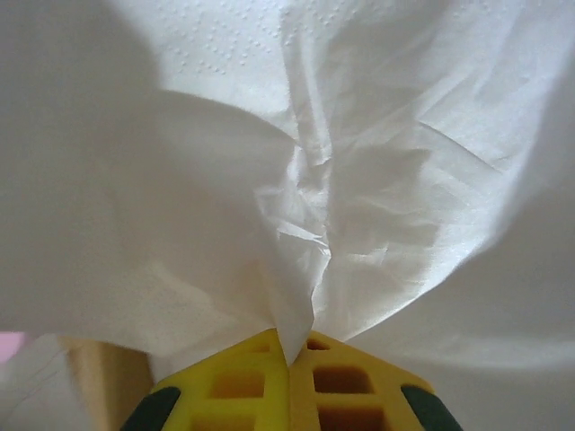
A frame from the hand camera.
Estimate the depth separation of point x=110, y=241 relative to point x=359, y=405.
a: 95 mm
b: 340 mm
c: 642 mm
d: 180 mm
a

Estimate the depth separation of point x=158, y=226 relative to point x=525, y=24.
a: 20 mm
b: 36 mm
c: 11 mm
b

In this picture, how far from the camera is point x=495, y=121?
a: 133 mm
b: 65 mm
a

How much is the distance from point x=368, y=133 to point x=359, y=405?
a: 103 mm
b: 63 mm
a

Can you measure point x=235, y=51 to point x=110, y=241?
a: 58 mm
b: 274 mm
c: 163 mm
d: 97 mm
d

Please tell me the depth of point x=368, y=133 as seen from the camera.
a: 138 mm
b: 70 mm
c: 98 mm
a

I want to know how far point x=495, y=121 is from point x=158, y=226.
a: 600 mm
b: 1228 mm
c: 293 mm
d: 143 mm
d

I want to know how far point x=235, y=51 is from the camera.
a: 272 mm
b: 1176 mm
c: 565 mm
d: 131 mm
d

